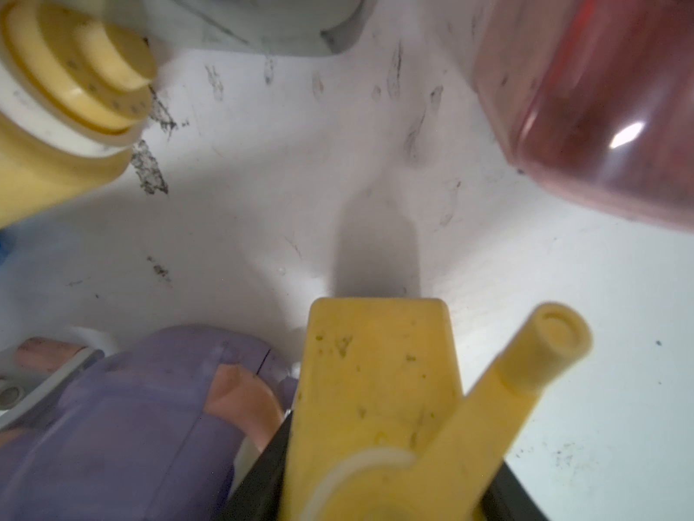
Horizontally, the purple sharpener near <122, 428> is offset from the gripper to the left.
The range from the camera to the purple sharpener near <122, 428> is 8.0 cm.
